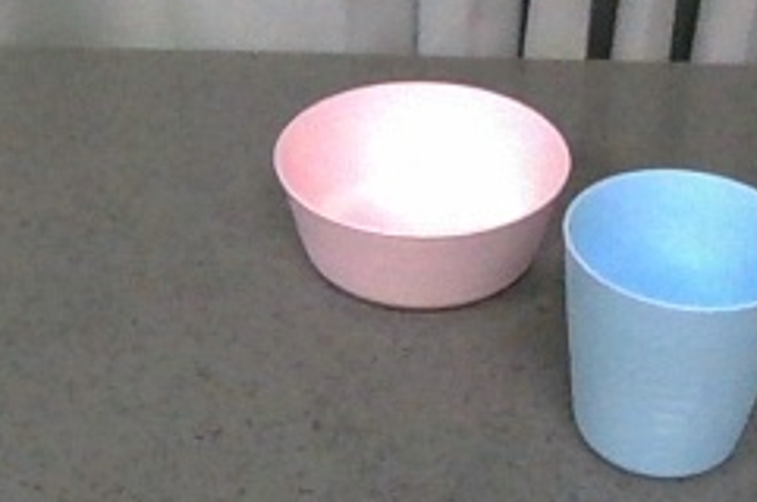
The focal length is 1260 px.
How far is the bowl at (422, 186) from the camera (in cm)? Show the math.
True size ≈ 11.1 cm
Opposite edges: (287, 196), (557, 196)
Size in pixels = 557 − 287 = 270 px
Depth = focal length × true size / size in pixels = 1260 × 11.1 / 270 = 51.8 cm
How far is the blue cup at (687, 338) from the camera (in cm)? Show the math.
True size ≈ 10.3 cm
Opposite edges: (687, 170), (687, 475)
Size in pixels = 475 − 170 = 305 px
Depth = focal length × true size / size in pixels = 1260 × 10.3 / 305 = 42.6 cm
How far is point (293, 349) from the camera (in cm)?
47.9
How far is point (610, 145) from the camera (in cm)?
61.2
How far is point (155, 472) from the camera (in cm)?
42.3
